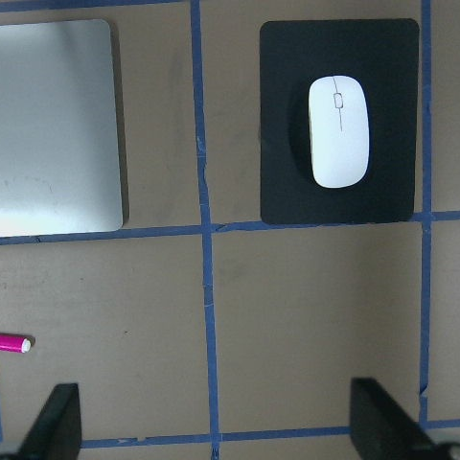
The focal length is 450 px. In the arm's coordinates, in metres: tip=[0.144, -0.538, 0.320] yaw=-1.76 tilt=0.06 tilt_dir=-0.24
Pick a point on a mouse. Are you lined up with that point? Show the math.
Mouse: at (337, 104)
Going straight down, the gripper lands at: (190, 268)
Offset right in the picture ≈ 0.148 m
Offset up in the picture ≈ 0.164 m
Picture right, in the arm's axes = (cos(yaw), sin(yaw)) = (cos(-1.76), sin(-1.76)) = (-0.188, -0.982)
Picture up, in the arm's axes = (-sin(yaw), cos(yaw)) = (0.982, -0.188)
Move = offset right × picture right + offset up × picture up = 0.148 × (-0.188, -0.982) + 0.164 × (0.982, -0.188) = (0.133, -0.176) m
New position = tip + move = (0.144, -0.538) + (0.133, -0.176) = (0.277, -0.714) m
Length of the move = √(0.133² + (-0.176)²) = 0.221 m
Lined up (within 0.02 m)? 0.221 ≥ 0.02, so no
